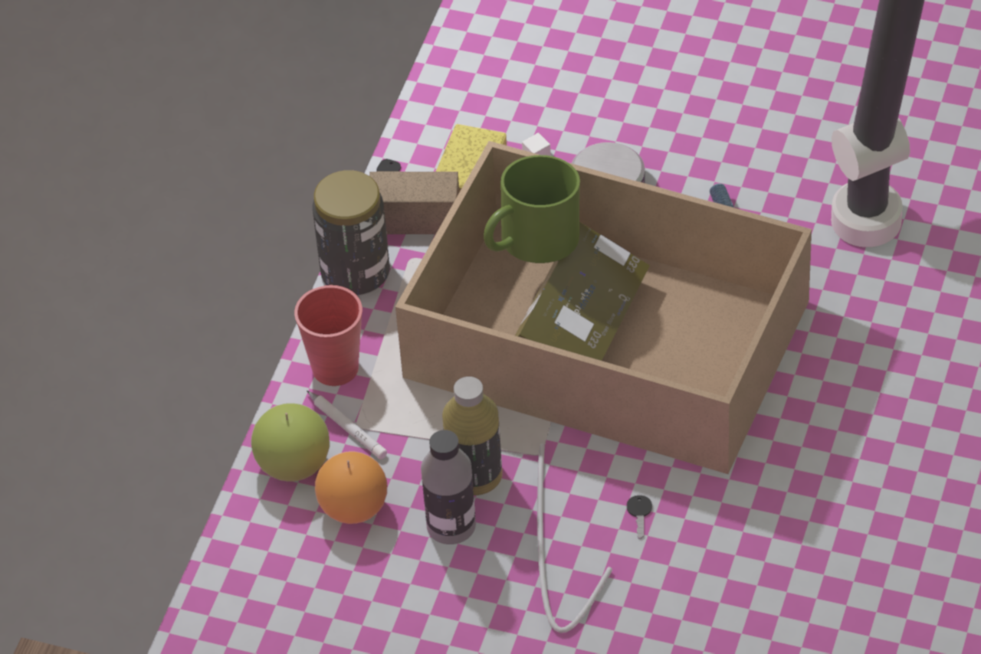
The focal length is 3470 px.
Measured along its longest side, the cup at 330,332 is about eleven centimetres.
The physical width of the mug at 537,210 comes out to nine centimetres.
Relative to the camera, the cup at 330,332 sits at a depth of three hundred eighty-one centimetres.
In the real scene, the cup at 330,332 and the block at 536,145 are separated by thirty-six centimetres, point to point.
